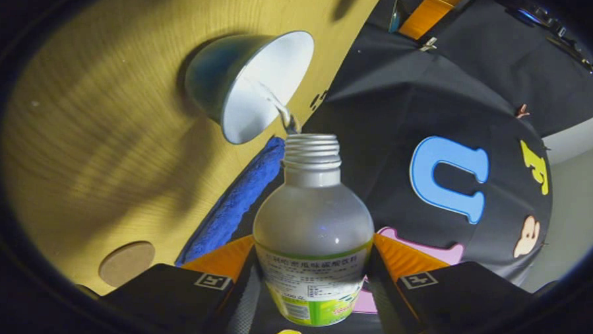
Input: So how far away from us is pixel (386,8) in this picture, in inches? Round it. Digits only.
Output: 18
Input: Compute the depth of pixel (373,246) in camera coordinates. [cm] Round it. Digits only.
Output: 11
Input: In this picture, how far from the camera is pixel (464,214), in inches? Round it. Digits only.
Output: 17
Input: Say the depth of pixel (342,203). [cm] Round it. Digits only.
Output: 10
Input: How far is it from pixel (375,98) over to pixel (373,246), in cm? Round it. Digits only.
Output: 56
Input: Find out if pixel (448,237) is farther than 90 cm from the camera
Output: no
